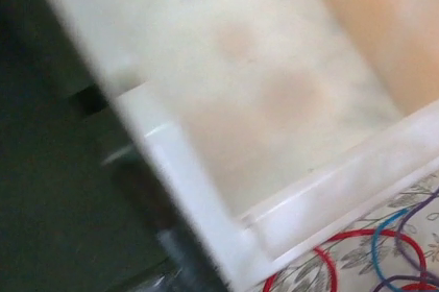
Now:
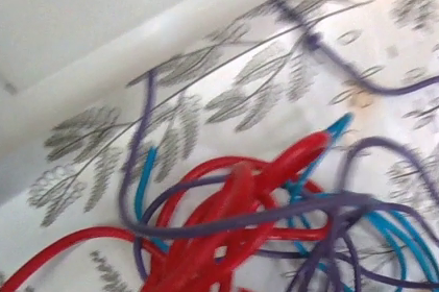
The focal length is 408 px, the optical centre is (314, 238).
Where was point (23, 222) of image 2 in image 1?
out of view
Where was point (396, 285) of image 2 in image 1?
out of view
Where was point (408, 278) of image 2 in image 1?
out of view
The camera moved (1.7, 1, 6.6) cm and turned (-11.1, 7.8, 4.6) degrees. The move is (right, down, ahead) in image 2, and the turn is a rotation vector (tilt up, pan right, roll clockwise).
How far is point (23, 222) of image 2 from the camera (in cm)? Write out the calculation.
Match in image 1: out of view, so can't triangulate
Depth by eye ≈ 9.9 cm
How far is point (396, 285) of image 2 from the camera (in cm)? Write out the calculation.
Match in image 1: out of view, so can't triangulate
Depth by eye ≈ 12.4 cm
